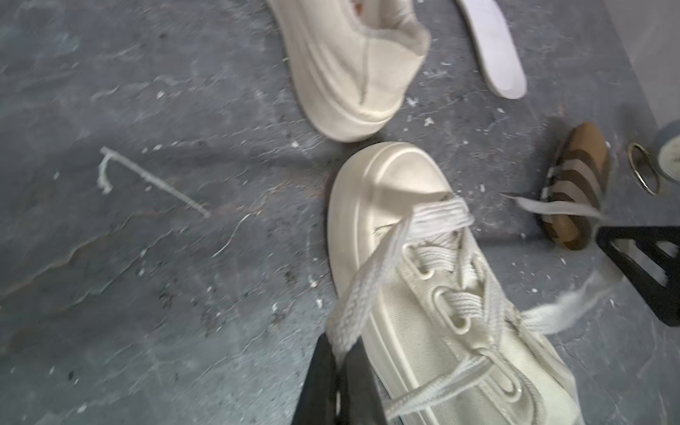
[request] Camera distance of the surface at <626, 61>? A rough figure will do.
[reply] 53 cm
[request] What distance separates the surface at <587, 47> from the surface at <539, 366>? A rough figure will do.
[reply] 50 cm
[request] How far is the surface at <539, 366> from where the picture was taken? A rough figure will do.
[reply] 21 cm
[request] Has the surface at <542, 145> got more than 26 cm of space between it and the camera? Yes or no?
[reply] yes
